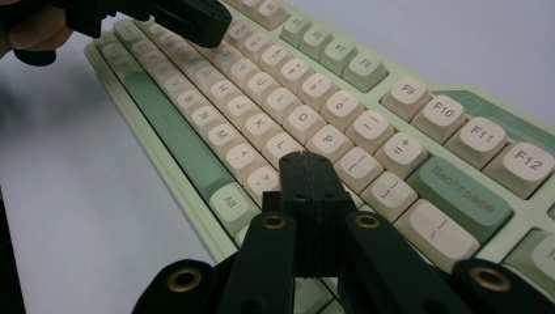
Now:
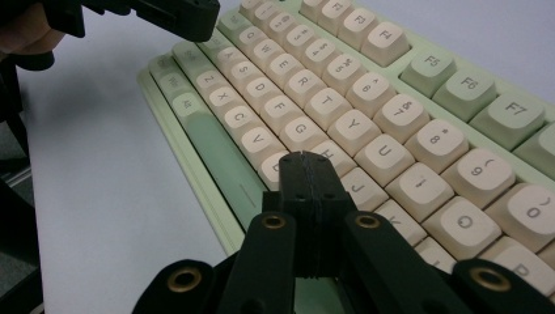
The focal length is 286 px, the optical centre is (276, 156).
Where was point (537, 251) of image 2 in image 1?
[341, 129]
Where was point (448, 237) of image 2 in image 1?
[292, 127]
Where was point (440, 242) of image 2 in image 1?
[289, 132]
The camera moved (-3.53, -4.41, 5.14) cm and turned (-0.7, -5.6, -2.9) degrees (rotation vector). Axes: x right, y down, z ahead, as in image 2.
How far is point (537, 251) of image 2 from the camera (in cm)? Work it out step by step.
In image 1: (341, 129)
Lens distortion: small
With the camera's turn undone = (341, 129) rotated by (0.7, 5.6, 2.9) degrees = (373, 129)
Disparity in x = 373 - 537 = -164 px
Pixels from centre = 373 - 276 = 97 px
Depth = (focal length * move right - pixels from centre * move ahead) / disparity = (286 * (-3.53) - 97 * 5.14) / (-164) = (-1009.58 - 498.58) / (-164) = -1508.16 / (-164) = 9.2 cm
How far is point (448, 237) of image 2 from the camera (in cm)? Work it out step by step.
In image 1: (292, 127)
Lens distortion: small
With the camera's turn undone = (292, 127) rotated by (0.7, 5.6, 2.9) degrees = (322, 125)
Disparity in x = 322 - 448 = -126 px
Pixels from centre = 322 - 276 = 46 px
Depth = (focal length * move right - pixels from centre * move ahead) / disparity = (286 * (-3.53) - 46 * 5.14) / (-126) = (-1009.58 - 236.44) / (-126) = -1246.02 / (-126) = 9.9 cm
